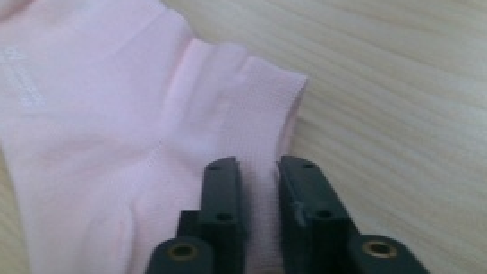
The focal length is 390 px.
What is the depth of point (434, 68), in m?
0.153
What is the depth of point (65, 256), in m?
0.094
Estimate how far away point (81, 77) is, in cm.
14.8
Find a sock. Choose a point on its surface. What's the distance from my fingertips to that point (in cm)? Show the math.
Where the fingertips would meet: pixel (255, 188), depth ≈ 11.2 cm
Sock: pixel (120, 101), depth ≈ 13.6 cm
Ahead = object depth − fingertip depth = 13.6 − 11.2 = 2.4 cm
Right of the fingertips ≈ -4.5 cm
Down from the fingertips ≈ -2.9 cm
Total distance = √(ahead² + right² + down²) = √(2.4² + (-4.5)² + (-2.9)²) = 5.9 cm
